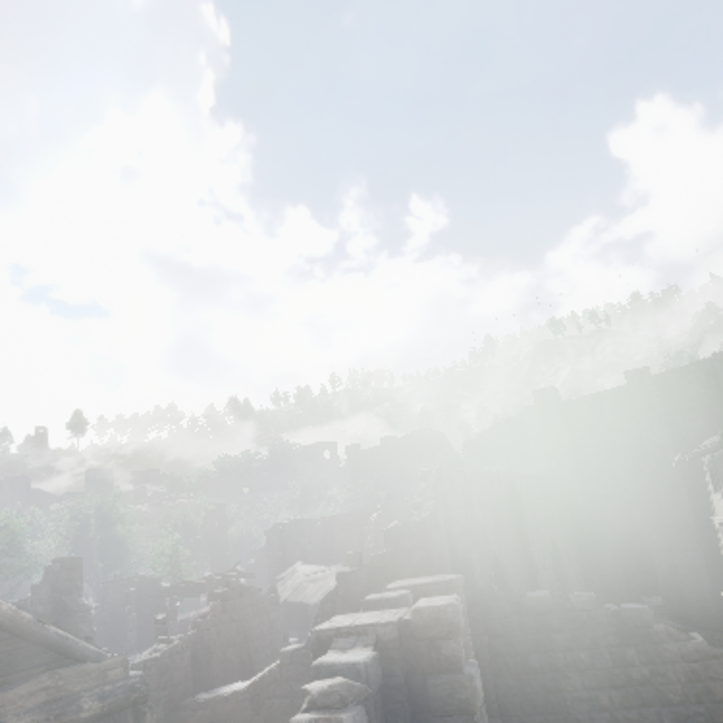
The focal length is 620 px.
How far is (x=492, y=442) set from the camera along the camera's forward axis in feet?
222

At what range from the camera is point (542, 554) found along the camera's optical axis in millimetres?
26184

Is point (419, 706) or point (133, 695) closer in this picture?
point (419, 706)

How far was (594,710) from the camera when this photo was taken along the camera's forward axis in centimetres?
1583

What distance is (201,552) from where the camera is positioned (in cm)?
7876

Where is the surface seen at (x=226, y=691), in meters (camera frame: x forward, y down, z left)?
(18.84, 9.99, 4.03)

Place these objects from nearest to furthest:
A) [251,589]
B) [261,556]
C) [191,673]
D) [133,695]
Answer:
1. [133,695]
2. [191,673]
3. [251,589]
4. [261,556]

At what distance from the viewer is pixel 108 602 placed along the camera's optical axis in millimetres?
41115

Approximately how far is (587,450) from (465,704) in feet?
89.5

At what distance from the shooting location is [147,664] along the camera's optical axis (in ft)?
65.1

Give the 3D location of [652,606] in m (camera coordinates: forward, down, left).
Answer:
(30.96, 12.44, -14.71)

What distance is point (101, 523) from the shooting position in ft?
207

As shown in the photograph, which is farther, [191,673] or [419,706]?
[191,673]

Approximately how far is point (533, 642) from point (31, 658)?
12385 mm

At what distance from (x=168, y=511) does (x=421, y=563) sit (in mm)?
66787

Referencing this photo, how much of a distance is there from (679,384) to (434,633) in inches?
1097

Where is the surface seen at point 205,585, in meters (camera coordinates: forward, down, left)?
(42.35, 15.31, 10.52)

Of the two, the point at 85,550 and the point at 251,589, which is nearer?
the point at 251,589

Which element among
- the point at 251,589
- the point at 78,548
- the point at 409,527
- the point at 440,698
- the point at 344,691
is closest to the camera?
the point at 344,691

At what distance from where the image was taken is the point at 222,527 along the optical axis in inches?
2446

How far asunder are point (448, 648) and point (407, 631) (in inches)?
24.1

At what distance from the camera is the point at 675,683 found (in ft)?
50.8

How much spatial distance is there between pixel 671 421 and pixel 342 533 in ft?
68.3
